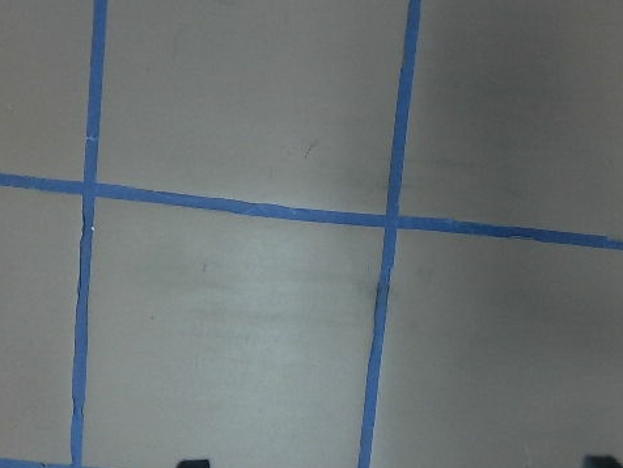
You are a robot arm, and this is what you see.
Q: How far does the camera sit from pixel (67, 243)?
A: Approximately 49.7 centimeters.
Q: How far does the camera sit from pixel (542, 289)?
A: Approximately 48.5 centimeters.
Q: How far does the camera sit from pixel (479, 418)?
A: Approximately 49.8 centimeters.
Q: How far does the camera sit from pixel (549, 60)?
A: Approximately 46.6 centimeters.
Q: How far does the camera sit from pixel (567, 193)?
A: Approximately 47.6 centimeters.
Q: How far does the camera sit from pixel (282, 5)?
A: Approximately 47.1 centimeters.
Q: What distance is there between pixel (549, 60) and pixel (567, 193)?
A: Estimated: 10.5 centimeters.
